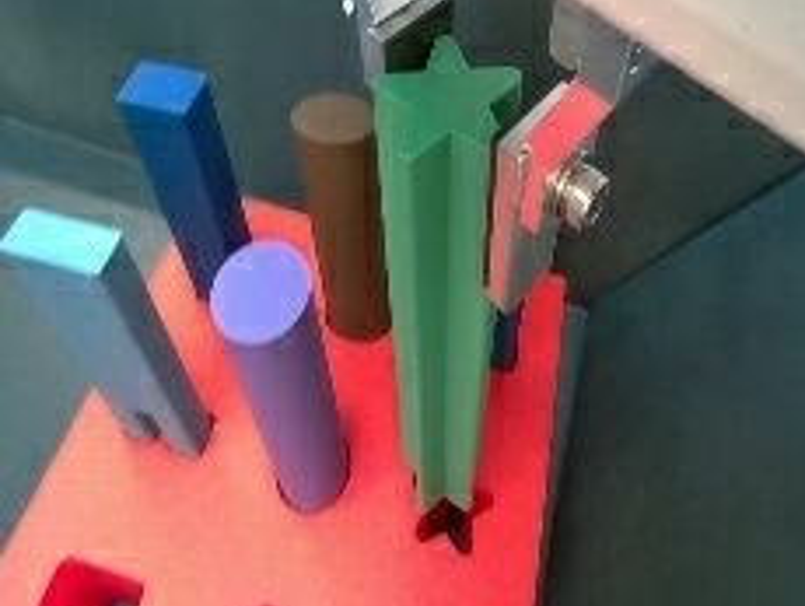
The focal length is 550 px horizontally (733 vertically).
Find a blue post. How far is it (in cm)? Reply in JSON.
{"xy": [169, 113], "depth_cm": 21.8}
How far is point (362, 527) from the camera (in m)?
0.244
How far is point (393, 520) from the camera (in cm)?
24.6
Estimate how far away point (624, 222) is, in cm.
32.6
